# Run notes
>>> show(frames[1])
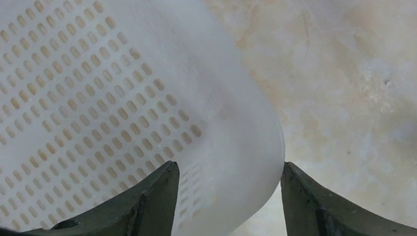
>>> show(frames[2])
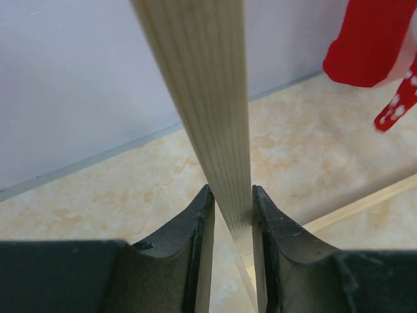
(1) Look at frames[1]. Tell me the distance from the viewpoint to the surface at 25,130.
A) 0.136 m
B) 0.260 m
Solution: B)
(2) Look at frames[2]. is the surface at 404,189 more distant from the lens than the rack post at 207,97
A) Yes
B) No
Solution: A)
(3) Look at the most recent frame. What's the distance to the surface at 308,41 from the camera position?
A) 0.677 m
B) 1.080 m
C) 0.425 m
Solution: C)
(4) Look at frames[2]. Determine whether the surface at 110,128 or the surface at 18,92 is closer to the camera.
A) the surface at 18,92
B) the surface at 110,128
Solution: A)
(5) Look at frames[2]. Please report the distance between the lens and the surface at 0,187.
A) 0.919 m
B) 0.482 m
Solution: B)
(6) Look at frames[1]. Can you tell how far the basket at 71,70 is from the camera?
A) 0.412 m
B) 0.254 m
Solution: B)
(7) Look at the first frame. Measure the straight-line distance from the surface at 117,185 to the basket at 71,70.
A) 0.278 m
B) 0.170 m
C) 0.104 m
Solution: C)
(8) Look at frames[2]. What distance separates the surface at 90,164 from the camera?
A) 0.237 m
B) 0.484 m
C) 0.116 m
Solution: B)
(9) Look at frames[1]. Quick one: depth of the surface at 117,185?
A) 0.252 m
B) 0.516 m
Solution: A)
